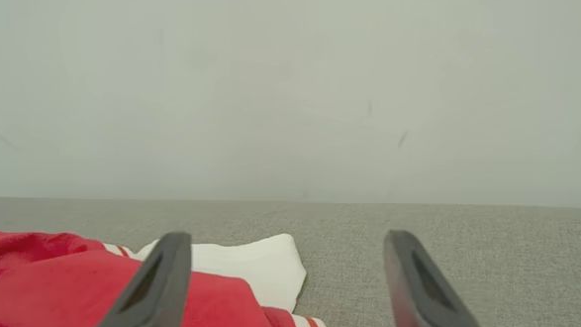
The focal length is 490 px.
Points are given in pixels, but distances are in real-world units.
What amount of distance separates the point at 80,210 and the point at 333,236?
0.255 metres

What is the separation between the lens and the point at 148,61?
56.0 centimetres

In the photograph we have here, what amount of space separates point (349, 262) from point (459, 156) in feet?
0.794

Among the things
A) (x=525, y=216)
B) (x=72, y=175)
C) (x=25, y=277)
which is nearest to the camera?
(x=25, y=277)

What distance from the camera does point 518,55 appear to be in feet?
1.439

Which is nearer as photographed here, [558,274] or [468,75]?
[558,274]

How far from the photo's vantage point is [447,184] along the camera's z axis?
1.678 ft

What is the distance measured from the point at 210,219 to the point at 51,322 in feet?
0.566

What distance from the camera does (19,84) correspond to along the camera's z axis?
2.083 ft

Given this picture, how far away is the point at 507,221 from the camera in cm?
33.6

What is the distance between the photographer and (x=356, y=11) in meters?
0.467

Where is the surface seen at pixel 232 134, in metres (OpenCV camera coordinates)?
(-0.068, -0.033, 0.566)

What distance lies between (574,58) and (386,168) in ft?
0.667

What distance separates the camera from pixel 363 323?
0.821 ft

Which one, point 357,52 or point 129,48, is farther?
point 129,48

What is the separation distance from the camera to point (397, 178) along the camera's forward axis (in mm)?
526

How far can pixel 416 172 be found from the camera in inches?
20.34

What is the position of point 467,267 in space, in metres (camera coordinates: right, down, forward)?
(0.106, 0.062, 0.285)

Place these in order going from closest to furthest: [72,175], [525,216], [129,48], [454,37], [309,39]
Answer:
[525,216], [454,37], [309,39], [129,48], [72,175]

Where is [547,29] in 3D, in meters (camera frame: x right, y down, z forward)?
(0.225, -0.117, 0.423)

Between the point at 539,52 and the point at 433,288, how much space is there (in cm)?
41.3

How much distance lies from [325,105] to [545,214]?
246mm

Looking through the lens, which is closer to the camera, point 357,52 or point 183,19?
point 357,52
